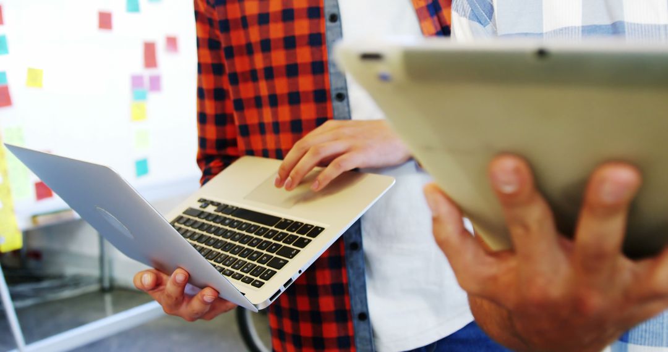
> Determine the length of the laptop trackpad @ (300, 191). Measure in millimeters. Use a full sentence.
The physical length of the laptop trackpad @ (300, 191) comes to roughly 111 millimeters.
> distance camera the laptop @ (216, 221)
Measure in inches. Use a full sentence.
Along the camera's viewing axis, the laptop @ (216, 221) is 27.2 inches out.
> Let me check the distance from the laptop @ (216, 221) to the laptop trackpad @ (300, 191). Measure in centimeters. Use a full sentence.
Measured point to point, the laptop @ (216, 221) and the laptop trackpad @ (300, 191) are 8.7 centimeters apart.
